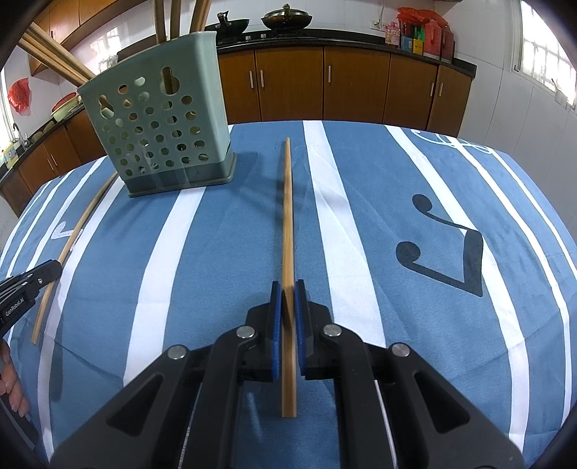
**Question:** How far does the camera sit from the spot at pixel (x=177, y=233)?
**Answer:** 17 cm.

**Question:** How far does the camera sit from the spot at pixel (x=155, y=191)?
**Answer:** 20 cm.

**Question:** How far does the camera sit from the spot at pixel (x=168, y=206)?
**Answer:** 19 cm.

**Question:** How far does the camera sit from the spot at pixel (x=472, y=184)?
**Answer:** 21 cm.

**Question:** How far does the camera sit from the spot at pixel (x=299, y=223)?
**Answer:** 17 cm.

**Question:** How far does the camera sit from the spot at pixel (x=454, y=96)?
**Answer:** 102 cm.

